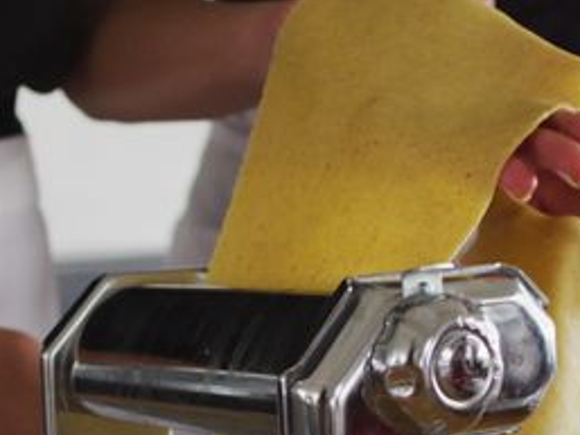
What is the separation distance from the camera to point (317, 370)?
0.46 m

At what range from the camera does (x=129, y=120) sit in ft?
3.14

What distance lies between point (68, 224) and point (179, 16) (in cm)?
150

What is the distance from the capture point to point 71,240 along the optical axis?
236cm

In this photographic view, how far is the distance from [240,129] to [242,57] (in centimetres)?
45

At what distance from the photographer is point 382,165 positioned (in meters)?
0.51

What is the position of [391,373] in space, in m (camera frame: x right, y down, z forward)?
(0.03, 0.04, 0.46)

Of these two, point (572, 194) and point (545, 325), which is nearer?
point (545, 325)

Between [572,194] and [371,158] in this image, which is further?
[572,194]

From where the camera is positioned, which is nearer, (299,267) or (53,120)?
(299,267)

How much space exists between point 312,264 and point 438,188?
0.05 meters

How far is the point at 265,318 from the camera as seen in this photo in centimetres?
50

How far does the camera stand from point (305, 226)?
0.52 m

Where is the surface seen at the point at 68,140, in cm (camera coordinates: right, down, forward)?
(-29, -10, 234)

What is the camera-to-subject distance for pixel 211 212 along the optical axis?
1291mm

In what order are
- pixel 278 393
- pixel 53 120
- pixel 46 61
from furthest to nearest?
pixel 53 120
pixel 46 61
pixel 278 393

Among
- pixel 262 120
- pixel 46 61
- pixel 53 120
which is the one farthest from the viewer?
pixel 53 120

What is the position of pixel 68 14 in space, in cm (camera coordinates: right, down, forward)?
(-12, -11, 93)

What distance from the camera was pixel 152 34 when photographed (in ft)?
2.96

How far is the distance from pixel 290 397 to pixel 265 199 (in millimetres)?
91

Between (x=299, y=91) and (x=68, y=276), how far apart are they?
173cm

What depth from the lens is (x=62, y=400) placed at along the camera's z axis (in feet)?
1.88

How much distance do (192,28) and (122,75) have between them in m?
0.07
